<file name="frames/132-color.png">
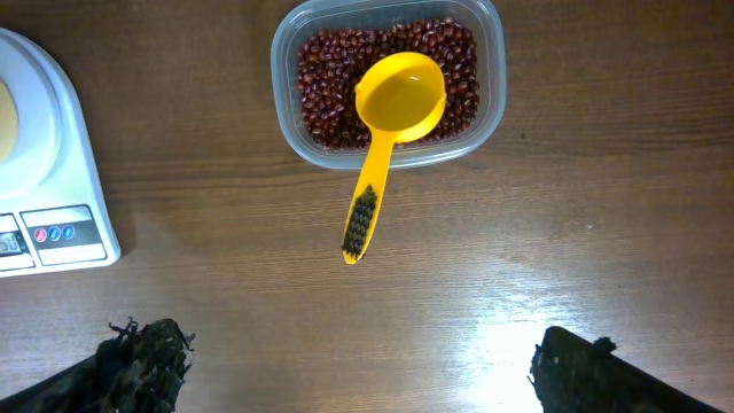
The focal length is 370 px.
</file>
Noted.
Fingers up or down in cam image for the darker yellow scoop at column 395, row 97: Up
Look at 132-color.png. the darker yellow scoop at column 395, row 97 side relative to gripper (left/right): Right
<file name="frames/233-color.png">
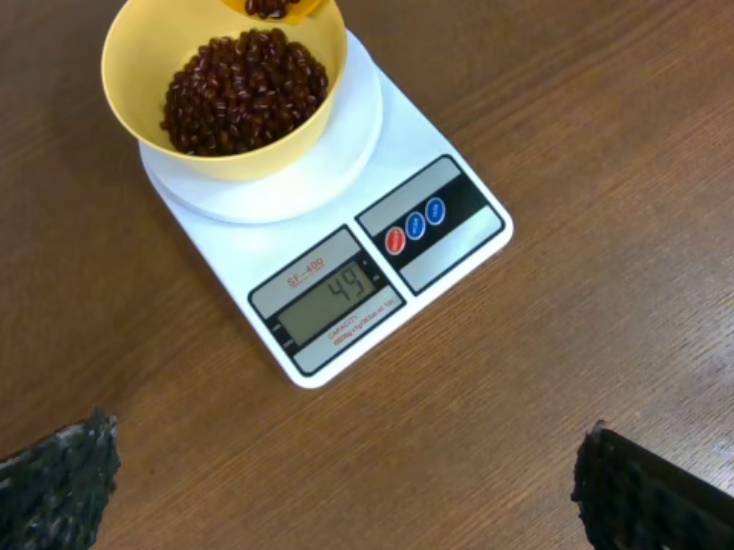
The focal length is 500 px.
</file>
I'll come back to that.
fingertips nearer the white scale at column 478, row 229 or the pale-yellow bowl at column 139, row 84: The white scale
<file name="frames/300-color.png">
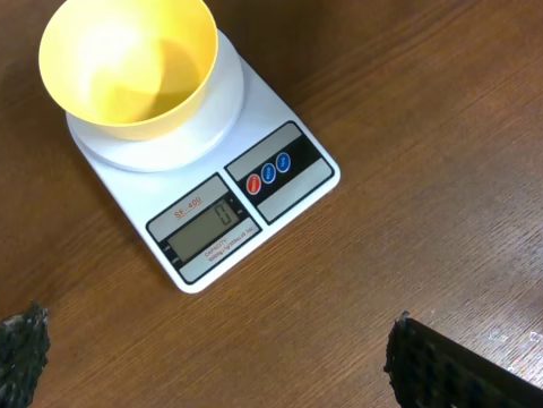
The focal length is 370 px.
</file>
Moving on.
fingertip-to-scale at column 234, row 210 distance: 183 mm
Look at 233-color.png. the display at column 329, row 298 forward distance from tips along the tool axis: 166 mm
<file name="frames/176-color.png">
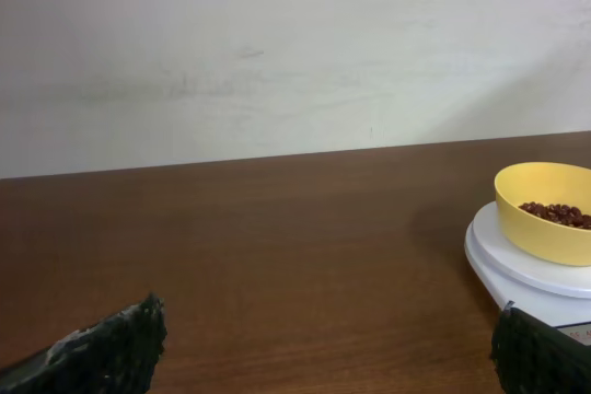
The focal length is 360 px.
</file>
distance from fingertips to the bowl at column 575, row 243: 257 mm
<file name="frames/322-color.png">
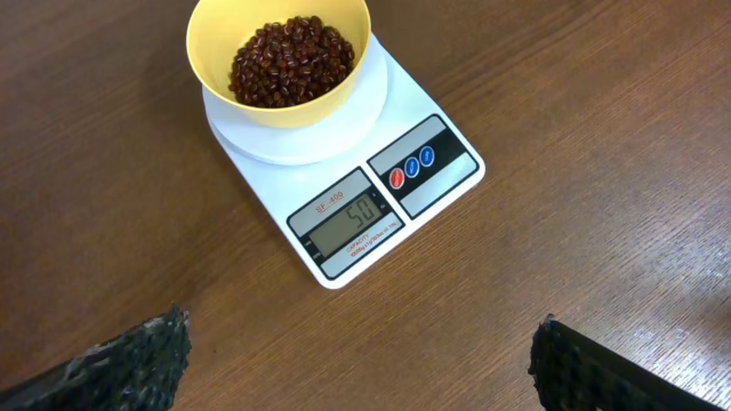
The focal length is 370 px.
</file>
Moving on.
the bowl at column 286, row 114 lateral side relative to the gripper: Left
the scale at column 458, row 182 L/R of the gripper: Right
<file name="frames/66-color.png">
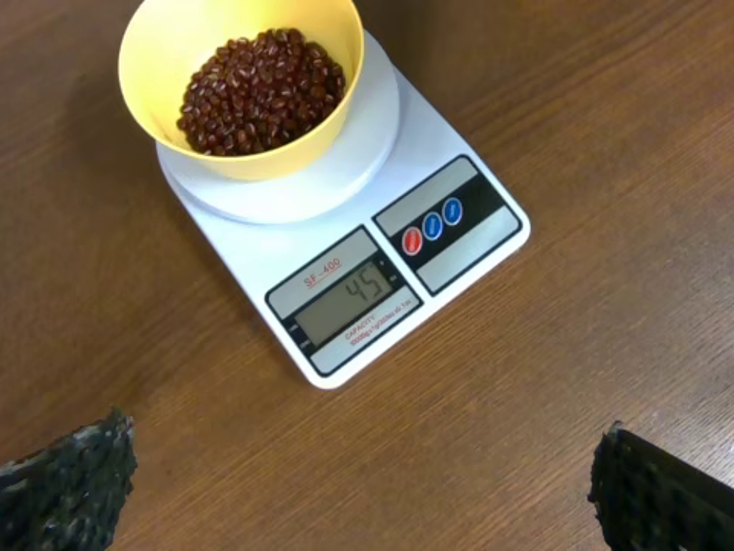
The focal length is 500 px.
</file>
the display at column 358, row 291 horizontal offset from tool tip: Left: 6 mm
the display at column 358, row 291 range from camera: 271 mm
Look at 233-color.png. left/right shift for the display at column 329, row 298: Left: 13 mm
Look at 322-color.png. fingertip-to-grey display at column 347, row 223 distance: 176 mm
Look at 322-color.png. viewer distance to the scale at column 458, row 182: 279 mm
